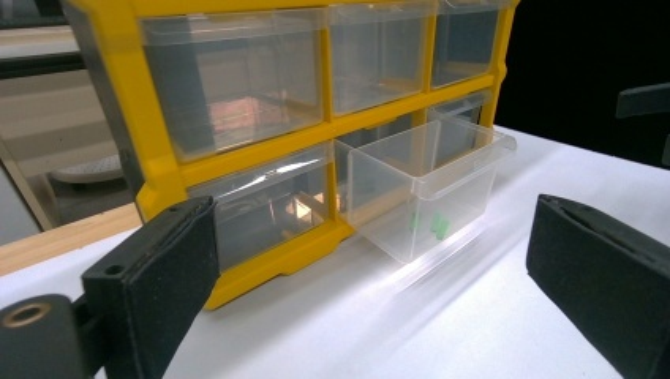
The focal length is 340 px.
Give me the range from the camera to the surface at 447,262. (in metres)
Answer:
0.303 m
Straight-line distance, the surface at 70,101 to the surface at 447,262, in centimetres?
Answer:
123.8 cm
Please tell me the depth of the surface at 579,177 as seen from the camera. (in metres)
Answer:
0.422 m
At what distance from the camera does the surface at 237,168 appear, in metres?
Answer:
0.230 m
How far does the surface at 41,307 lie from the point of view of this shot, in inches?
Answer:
2.3 in
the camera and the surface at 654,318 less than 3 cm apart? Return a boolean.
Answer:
False
